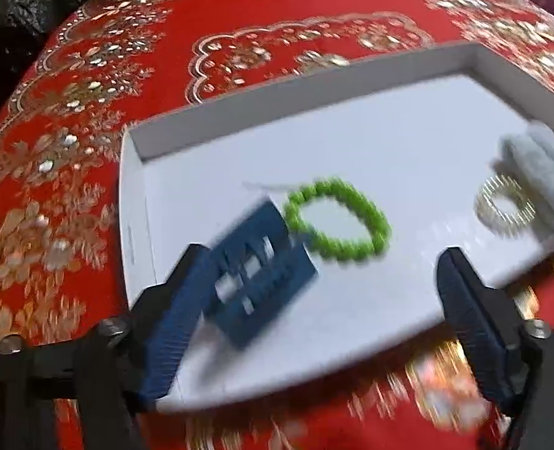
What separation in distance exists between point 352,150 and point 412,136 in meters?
0.051

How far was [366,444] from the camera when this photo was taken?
0.157 meters

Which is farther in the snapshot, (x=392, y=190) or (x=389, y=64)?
(x=389, y=64)

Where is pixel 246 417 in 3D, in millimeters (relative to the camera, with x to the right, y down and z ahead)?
(-18, 97, 173)

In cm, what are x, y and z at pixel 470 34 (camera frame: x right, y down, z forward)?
(23.8, -23.1, 38.1)

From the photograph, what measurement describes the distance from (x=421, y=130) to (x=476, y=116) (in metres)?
0.058

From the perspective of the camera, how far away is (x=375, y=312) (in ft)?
0.642

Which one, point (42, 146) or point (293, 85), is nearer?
point (293, 85)

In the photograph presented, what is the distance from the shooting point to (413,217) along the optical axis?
0.229m

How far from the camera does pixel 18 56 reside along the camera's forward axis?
0.604 meters

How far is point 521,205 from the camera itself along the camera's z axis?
21.5cm

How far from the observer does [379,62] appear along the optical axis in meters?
0.297

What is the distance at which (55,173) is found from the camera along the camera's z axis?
303mm

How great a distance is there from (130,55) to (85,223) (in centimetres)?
27.4

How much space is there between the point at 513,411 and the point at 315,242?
164mm

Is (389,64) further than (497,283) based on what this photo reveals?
Yes

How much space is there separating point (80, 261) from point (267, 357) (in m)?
0.147

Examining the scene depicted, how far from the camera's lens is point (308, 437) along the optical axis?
163mm

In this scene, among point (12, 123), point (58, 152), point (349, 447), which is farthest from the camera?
point (12, 123)

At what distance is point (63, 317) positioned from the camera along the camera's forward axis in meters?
0.216

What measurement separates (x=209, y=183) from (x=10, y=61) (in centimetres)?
68.9

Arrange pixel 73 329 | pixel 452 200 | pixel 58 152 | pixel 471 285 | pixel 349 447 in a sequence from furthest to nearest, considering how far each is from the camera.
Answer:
pixel 58 152
pixel 452 200
pixel 73 329
pixel 349 447
pixel 471 285

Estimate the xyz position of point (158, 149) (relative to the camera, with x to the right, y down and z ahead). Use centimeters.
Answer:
(-9.6, -5.8, 28.9)
